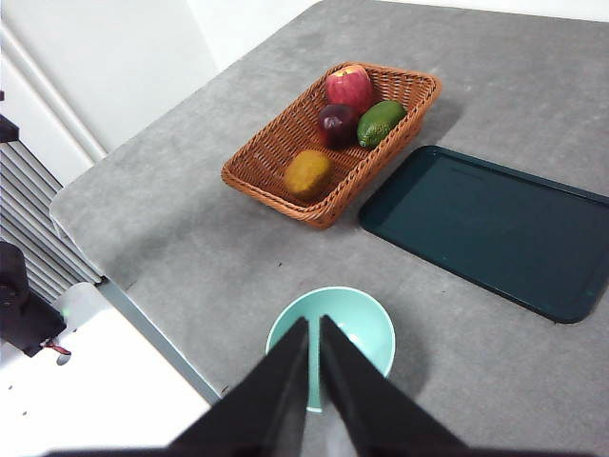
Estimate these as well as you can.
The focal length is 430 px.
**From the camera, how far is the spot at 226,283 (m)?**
0.535 m.

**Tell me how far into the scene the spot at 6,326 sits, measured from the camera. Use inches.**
19.6 in.

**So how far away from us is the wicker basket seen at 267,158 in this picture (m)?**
0.628 m.

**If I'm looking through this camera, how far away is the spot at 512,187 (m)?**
0.510 m.

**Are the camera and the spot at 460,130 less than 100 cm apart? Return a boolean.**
True

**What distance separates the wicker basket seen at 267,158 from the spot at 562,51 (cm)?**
47.4 cm.

